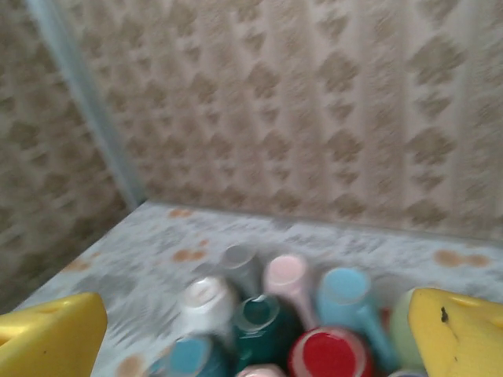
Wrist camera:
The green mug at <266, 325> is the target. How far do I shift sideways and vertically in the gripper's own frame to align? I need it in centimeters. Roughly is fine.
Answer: You'd move 1 centimeter right and 21 centimeters down.
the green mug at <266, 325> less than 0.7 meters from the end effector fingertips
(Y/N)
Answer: Y.
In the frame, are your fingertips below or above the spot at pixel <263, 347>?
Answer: The fingertips appear above the spot at pixel <263, 347> in the frame.
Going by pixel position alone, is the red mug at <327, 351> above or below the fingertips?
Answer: In the picture, the red mug at <327, 351> is below the fingertips.
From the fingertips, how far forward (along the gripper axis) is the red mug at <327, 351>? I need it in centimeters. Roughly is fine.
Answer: Roughly 15 centimeters.
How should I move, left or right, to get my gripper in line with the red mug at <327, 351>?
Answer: From what I can see, right.
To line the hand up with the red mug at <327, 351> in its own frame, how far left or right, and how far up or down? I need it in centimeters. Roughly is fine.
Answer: Go 8 centimeters right and 23 centimeters down.
